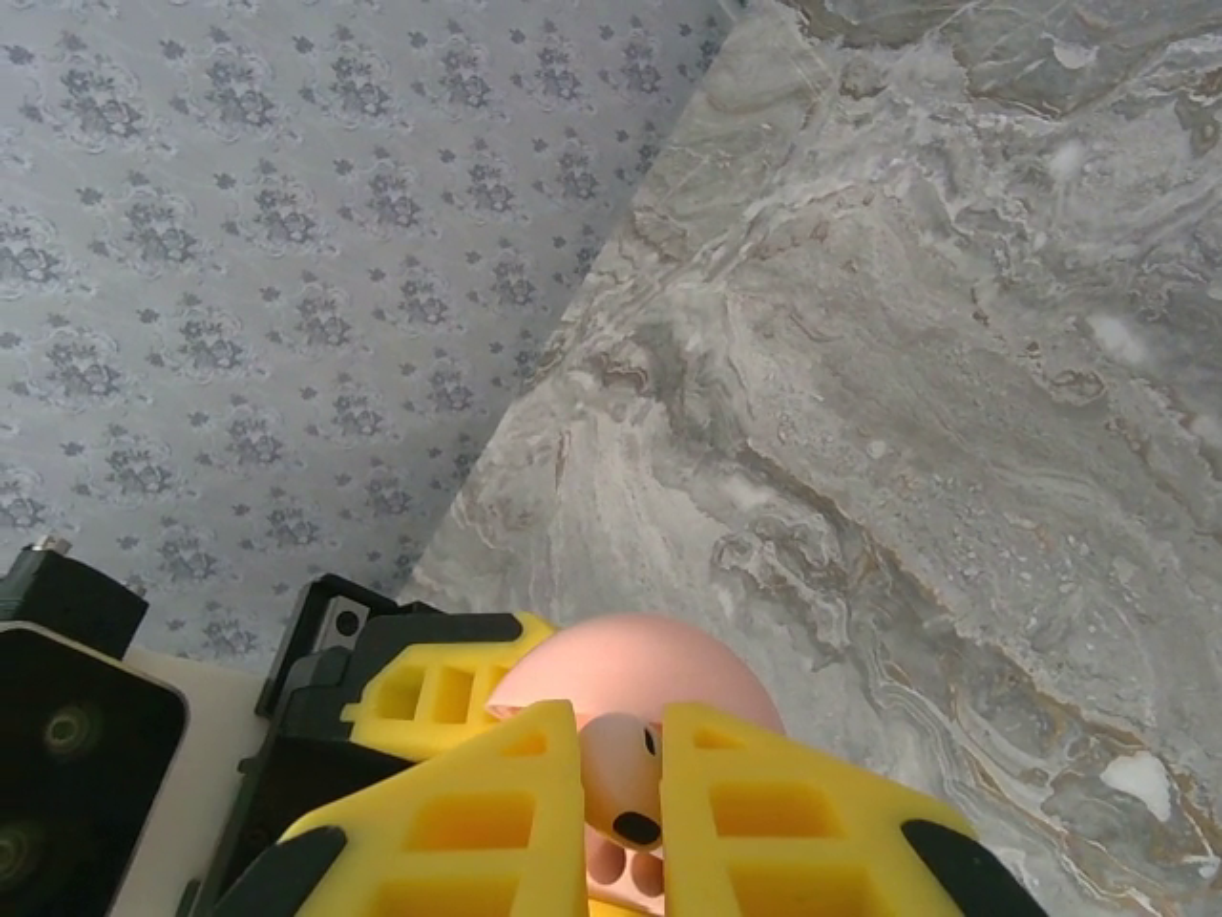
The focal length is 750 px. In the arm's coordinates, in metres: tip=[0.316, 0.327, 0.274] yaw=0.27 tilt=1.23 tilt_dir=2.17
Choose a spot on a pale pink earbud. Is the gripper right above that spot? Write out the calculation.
Pale pink earbud: at (621, 746)
Where the gripper would land: (622, 741)
Error right in the picture ≈ 0.006 m
Error up in the picture ≈ -0.003 m
Picture right, in the arm's axes = (cos(yaw), sin(yaw)) = (cos(0.27), sin(0.27)) = (0.964, 0.267)
Picture up, in the arm's axes = (-sin(yaw), cos(yaw)) = (-0.267, 0.964)
Move = error right * picture right + error up * picture up = 0.006 * (0.964, 0.267) + (-0.003) * (-0.267, 0.964) = (0.007, -0.001) m
Goal = tip + move = (0.316, 0.327) + (0.007, -0.001) = (0.323, 0.326) m
Distance to move = sqrt(0.007^2 + (-0.001)^2) = 0.007 m
Lined up (within 0.02 m)? 0.007 < 0.02, so yes
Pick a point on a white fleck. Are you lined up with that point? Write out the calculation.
White fleck: at (1138, 774)
Where the gripper would land: (622, 741)
Error right in the picture ≈ 0.014 m
Error up in the picture ≈ 0.038 m (measured parallel to the ground, though from here the point appears below the landing spot)
Picture right, in the arm's axes = (cos(yaw), sin(yaw)) = (cos(0.27), sin(0.27)) = (0.964, 0.267)
Picture up, in the arm's axes = (-sin(yaw), cos(yaw)) = (-0.267, 0.964)
Move = error right * picture right + error up * picture up = 0.014 * (0.964, 0.267) + 0.038 * (-0.267, 0.964) = (0.003, 0.040) m
Goal = tip + move = (0.316, 0.327) + (0.003, 0.040) = (0.319, 0.367) m
Distance to move = sqrt(0.003^2 + 0.040^2) = 0.040 m
Lined up (within 0.02 m)? 0.040 >= 0.02, so no
